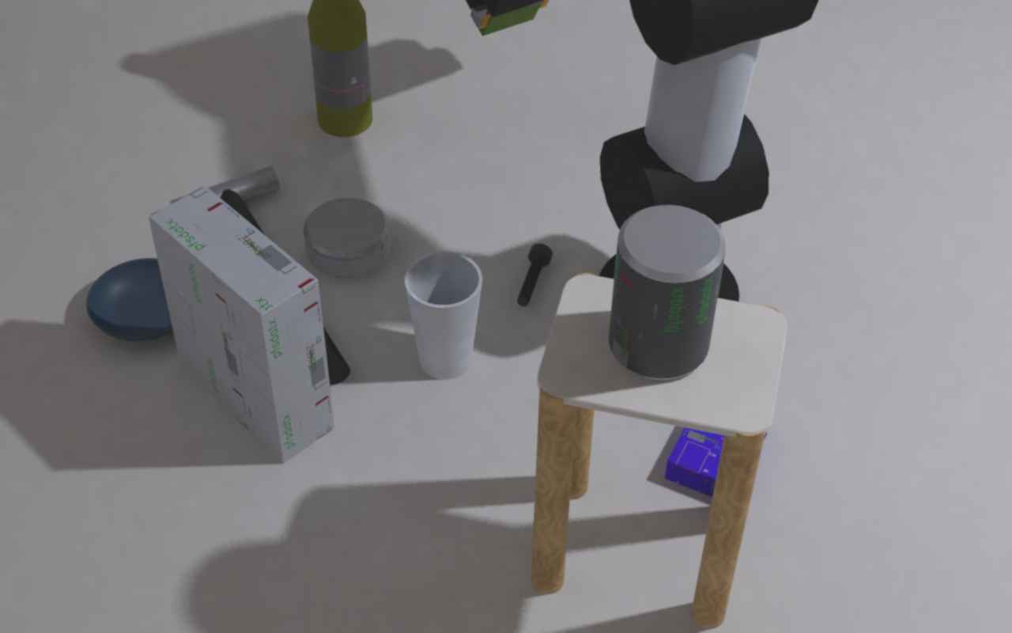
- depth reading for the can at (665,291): 1.05 m
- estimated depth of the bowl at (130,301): 1.52 m
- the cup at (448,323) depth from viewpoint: 1.39 m
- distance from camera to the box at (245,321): 1.28 m
